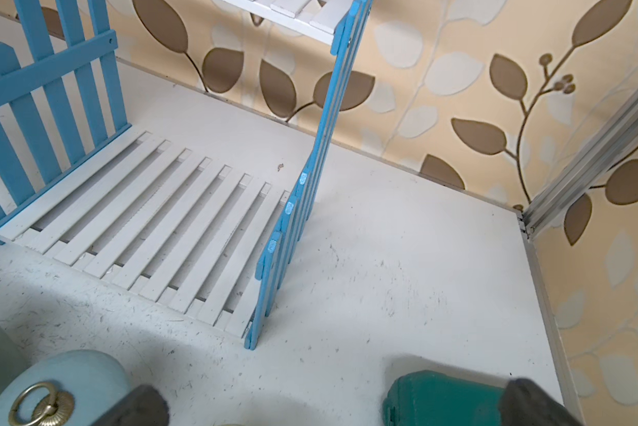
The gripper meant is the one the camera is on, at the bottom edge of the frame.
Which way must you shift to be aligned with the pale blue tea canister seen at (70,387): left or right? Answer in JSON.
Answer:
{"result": "left"}
